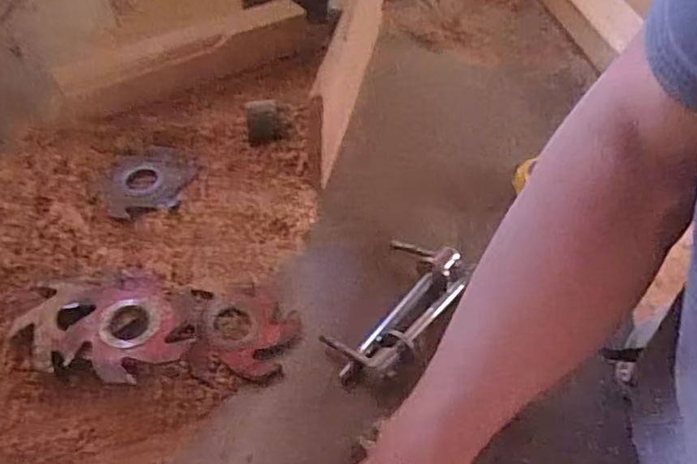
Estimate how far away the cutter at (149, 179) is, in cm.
67.6
